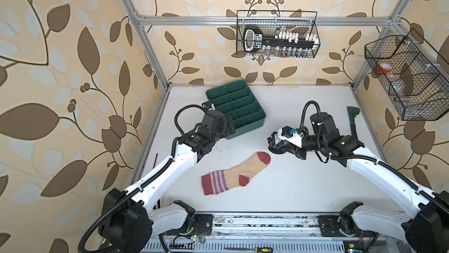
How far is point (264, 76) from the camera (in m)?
1.225
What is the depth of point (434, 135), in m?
0.737
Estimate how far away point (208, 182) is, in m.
0.852
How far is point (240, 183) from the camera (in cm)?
84.2
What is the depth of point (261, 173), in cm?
88.9
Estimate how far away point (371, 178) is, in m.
0.504
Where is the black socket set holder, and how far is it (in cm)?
(254, 40), 85.1 cm
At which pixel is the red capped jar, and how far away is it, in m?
(385, 68), 0.817 m
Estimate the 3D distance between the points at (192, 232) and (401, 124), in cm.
99.6
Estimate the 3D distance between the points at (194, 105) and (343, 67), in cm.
89.6
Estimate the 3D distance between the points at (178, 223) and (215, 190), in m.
0.230
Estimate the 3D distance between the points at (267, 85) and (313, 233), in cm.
79.9
